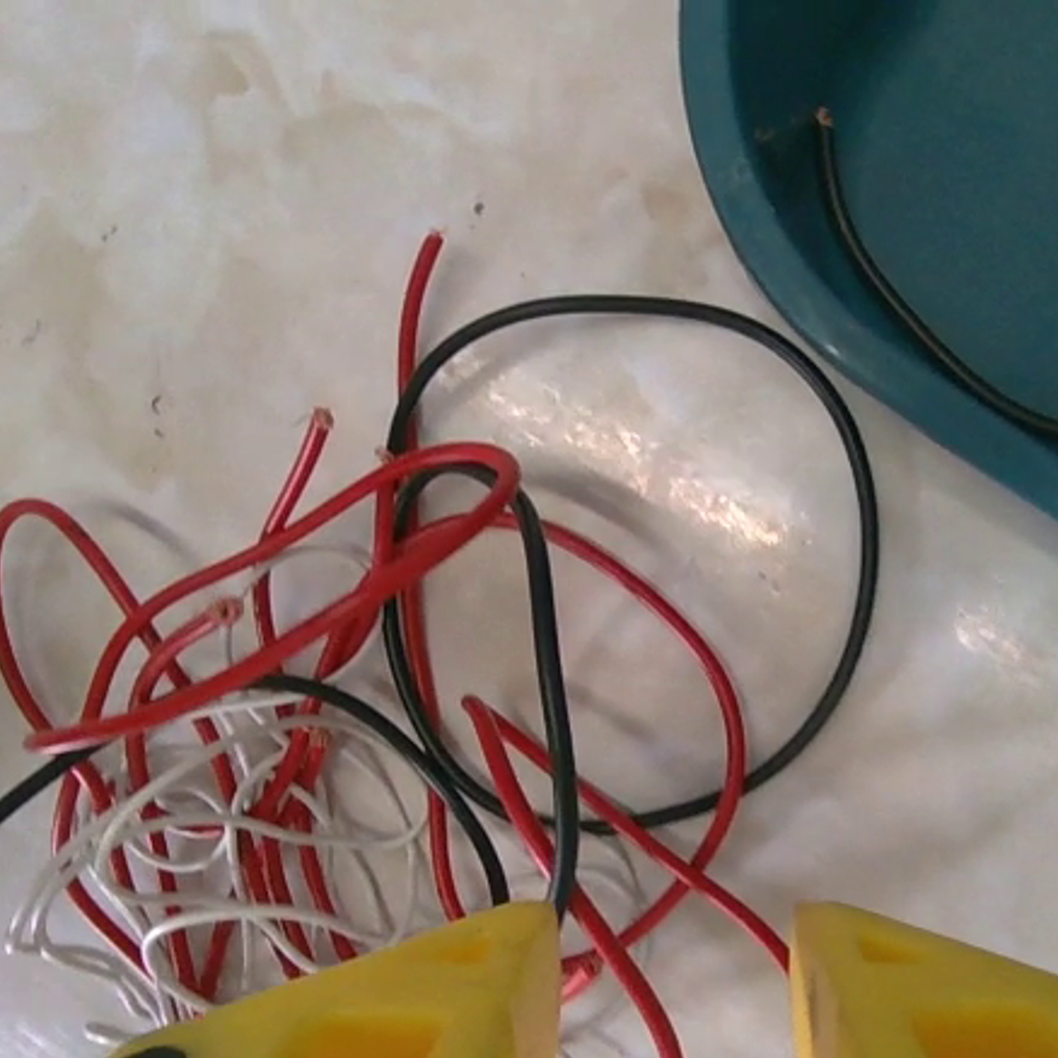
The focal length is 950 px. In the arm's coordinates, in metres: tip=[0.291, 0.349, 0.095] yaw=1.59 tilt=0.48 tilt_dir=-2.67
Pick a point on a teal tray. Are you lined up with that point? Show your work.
Teal tray: pixel (998, 121)
Spot straight below the gripper: (771, 774)
Gap right in the image ≈ 0.039 m
Gap up in the image ≈ 0.112 m
Image right, in the arm's axes = (cos(yaw), sin(yaw)) = (cos(1.59), sin(1.59)) = (-0.019, 1.000)
Image up, in the arm's axes = (-sin(yaw), cos(yaw)) = (-1.000, -0.019)
Move = gap right * image right + gap up * image up = 0.039 * (-0.019, 1.000) + 0.112 * (-1.000, -0.019) = (-0.113, 0.037) m
Target = tip + move = (0.291, 0.349) + (-0.113, 0.037) = (0.178, 0.386) m
Length of the move = sqrt((-0.113)^2 + 0.037^2) = 0.119 m
Lined up (within 0.02 m)? 0.119 >= 0.02, so no
